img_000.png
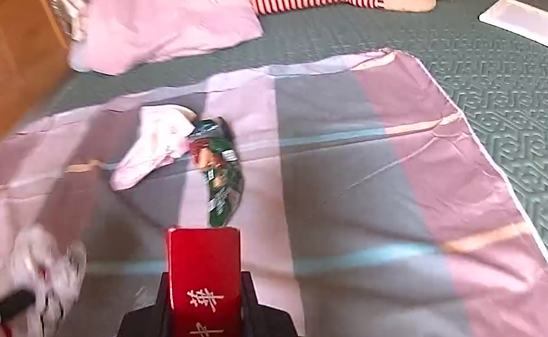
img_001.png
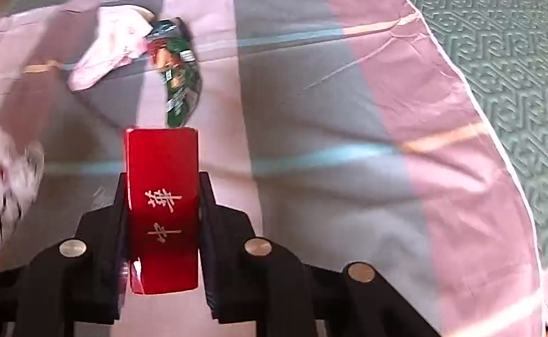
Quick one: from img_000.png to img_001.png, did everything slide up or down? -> up
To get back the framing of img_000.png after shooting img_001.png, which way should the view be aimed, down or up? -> up
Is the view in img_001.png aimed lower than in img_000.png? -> yes
